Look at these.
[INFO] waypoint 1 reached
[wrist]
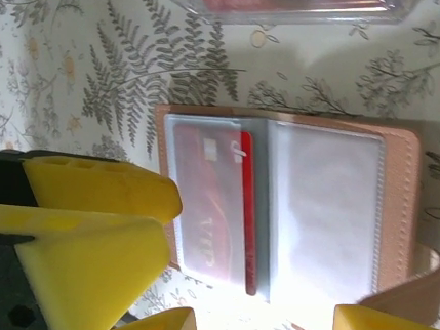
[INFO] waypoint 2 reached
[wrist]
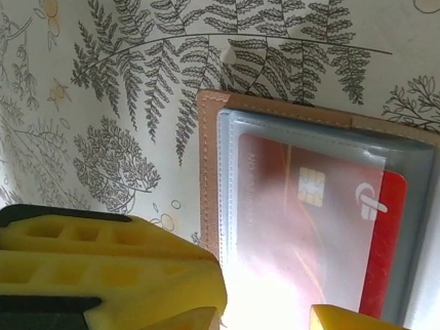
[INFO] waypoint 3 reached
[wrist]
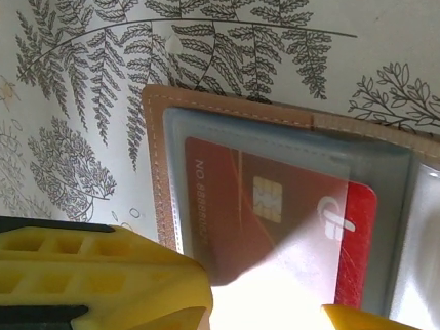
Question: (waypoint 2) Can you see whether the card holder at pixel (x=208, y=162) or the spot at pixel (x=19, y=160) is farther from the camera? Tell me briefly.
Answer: Looks like the spot at pixel (x=19, y=160).

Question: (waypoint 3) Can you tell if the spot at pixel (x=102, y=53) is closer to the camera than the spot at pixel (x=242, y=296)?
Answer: no

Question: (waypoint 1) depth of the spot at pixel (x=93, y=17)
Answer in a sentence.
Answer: It's 27.6 centimetres away.

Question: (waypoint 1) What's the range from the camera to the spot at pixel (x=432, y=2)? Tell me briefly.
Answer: Approximately 13.1 centimetres.

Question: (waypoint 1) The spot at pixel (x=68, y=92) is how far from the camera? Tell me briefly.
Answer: Close to 32.1 centimetres.

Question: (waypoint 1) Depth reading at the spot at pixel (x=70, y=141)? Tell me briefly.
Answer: About 33.6 centimetres.

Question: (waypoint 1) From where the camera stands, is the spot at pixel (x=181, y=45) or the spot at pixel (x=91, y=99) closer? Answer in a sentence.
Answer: The spot at pixel (x=181, y=45) is in front.

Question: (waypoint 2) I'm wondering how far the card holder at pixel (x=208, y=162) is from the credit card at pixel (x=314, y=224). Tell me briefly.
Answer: Estimated: 5.2 centimetres.

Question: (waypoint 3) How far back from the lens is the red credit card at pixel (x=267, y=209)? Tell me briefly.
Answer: 9.8 centimetres from the camera.

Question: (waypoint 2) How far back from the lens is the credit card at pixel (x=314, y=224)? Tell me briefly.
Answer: Roughly 11.8 centimetres from the viewpoint.

